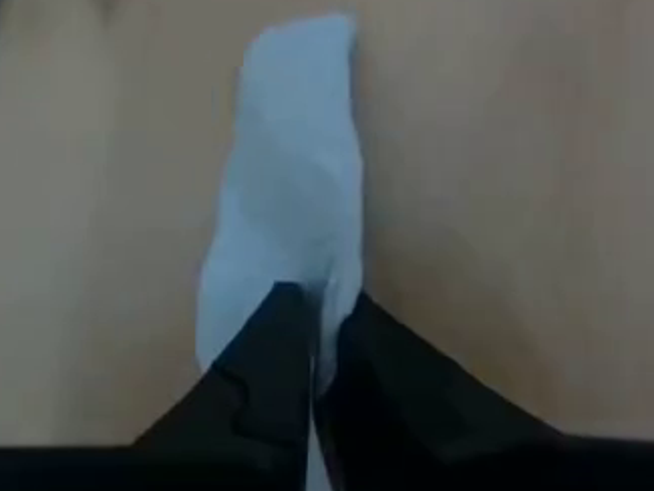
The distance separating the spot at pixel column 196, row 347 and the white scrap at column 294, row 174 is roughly 0.03 meters.
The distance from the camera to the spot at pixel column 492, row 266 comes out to 0.11 meters.
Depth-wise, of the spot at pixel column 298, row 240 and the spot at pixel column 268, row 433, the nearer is the spot at pixel column 268, row 433.
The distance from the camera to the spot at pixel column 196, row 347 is 0.11 meters.
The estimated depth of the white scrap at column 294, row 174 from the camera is 0.11 meters.
